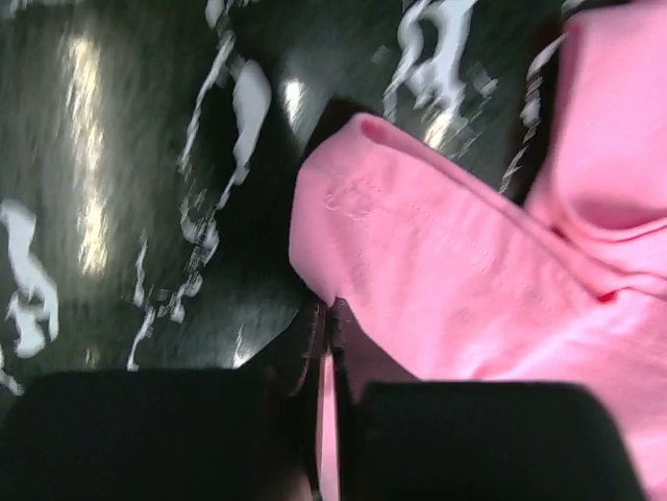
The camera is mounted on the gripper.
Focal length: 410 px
Is the pink cloth seen at (471,287) on the gripper's right or left side? Use a full sentence.
Answer:
To grasp the pink cloth seen at (471,287), the jaws have to slide right.
